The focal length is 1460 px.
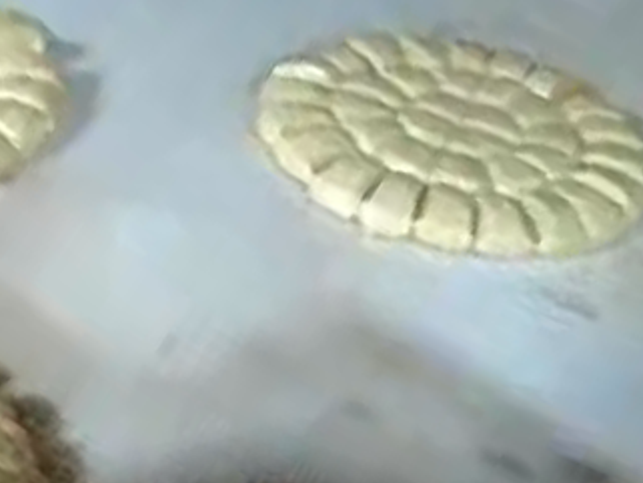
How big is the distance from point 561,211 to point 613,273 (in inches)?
2.50

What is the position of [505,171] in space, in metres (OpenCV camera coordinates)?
(0.134, -0.051, 1.070)

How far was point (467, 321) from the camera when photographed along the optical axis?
1.047 metres

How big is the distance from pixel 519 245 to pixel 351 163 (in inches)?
5.40

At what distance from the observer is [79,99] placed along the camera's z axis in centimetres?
107.6

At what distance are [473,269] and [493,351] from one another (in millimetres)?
79

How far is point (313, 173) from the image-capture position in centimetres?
104.8

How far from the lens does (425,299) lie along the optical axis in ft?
3.441

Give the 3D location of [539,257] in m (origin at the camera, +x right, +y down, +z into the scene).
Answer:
(0.151, 0.011, 1.021)

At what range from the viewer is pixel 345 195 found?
103.1cm

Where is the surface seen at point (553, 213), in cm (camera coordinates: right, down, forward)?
(16.6, -2.0, 105.3)

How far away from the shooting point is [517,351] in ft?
3.467

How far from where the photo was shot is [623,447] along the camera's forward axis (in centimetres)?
109.5

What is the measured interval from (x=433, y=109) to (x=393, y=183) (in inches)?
4.69

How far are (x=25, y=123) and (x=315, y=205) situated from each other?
0.697 feet

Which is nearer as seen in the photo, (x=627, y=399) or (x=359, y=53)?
(x=627, y=399)

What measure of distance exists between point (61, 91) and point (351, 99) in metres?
0.218

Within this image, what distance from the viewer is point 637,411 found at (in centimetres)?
106.5

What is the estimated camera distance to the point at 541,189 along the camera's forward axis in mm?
1062
